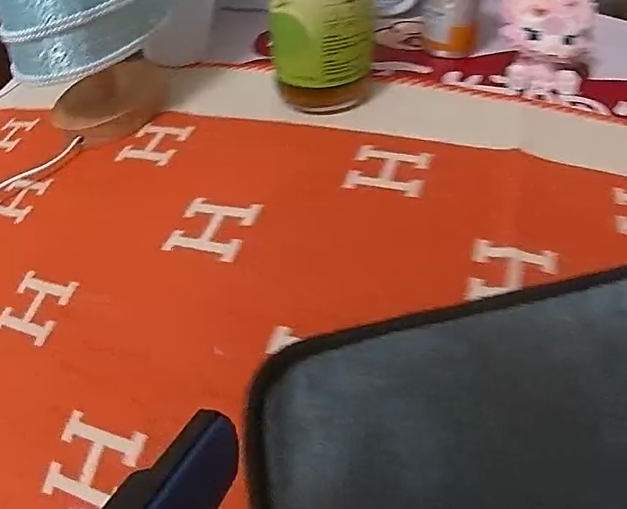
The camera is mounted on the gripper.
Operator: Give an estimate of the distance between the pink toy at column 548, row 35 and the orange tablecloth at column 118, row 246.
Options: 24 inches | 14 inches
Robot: 14 inches
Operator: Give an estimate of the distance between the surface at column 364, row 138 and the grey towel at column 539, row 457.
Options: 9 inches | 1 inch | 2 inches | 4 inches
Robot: 9 inches
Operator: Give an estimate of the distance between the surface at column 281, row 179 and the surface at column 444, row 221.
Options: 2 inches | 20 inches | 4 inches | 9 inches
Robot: 4 inches
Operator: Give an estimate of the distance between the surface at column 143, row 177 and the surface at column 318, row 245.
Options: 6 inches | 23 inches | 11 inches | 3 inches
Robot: 6 inches
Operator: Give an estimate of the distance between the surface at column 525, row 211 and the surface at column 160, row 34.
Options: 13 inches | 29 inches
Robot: 13 inches
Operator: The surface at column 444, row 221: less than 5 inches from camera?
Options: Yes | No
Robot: No
